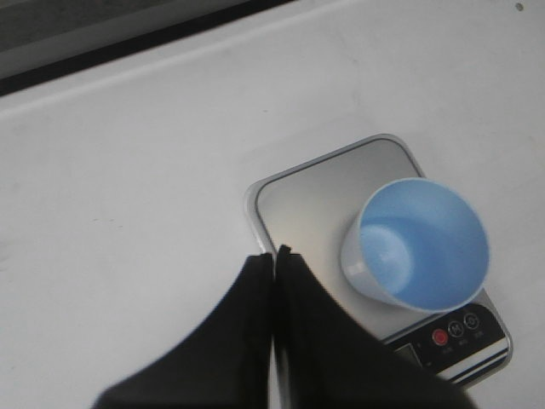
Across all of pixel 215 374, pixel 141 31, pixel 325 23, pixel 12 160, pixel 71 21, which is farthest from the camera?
pixel 325 23

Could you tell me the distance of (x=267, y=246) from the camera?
1.029ft

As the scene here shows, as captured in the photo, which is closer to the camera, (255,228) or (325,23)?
(255,228)

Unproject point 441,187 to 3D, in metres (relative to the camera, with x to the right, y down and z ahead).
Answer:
(0.098, 0.001, 0.244)

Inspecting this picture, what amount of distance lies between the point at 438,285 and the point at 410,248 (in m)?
0.046

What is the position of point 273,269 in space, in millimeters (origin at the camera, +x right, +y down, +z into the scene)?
(0, 24, 118)

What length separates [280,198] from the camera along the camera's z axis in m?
0.323

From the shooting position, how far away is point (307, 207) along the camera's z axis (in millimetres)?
322

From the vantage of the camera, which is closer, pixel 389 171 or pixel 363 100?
pixel 389 171

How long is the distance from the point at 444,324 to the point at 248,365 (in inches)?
11.60

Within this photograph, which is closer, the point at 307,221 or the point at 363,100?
the point at 307,221

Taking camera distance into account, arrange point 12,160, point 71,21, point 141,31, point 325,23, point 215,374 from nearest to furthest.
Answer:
1. point 215,374
2. point 71,21
3. point 12,160
4. point 141,31
5. point 325,23

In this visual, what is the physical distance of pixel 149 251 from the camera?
1.111 ft

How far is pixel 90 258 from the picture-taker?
33.3cm

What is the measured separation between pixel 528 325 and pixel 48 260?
38.5 cm

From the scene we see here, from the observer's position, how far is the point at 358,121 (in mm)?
386

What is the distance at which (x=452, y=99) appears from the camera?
399 millimetres

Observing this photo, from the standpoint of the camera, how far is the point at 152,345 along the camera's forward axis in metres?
0.318

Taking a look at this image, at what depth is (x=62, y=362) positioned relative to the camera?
0.309 m

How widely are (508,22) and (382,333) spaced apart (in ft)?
1.148

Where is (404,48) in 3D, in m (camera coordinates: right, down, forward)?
(0.130, -0.135, 0.414)

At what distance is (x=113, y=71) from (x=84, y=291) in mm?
197

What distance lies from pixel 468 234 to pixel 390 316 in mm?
90
